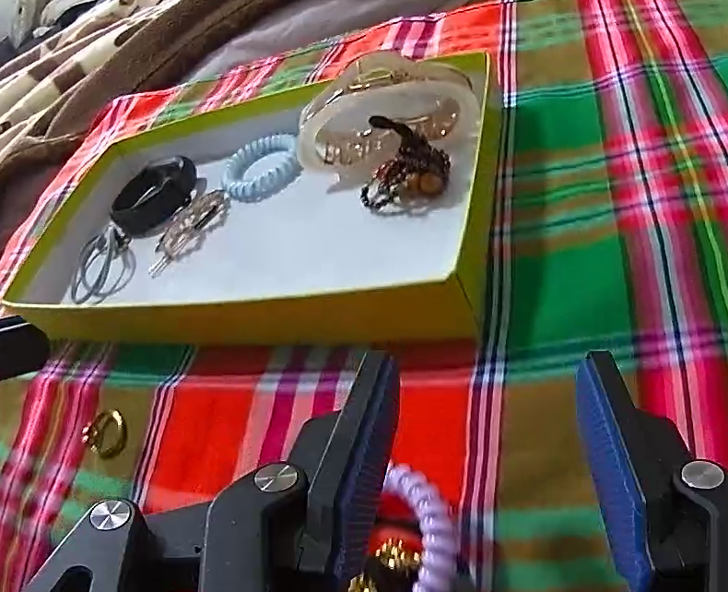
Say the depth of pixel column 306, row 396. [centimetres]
Pixel column 306, row 396 has a depth from the camera of 20.5cm.

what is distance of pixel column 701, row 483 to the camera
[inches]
The camera sees pixel column 701, row 483 at a depth of 2.8in.

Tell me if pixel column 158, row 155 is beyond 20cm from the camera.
Yep

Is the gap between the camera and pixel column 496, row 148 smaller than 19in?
Yep

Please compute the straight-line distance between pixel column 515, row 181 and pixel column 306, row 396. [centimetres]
The straight-line distance between pixel column 515, row 181 and pixel column 306, row 396 is 12.6cm.

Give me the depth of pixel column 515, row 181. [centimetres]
From the lens, pixel column 515, row 181 is about 23.6cm away.

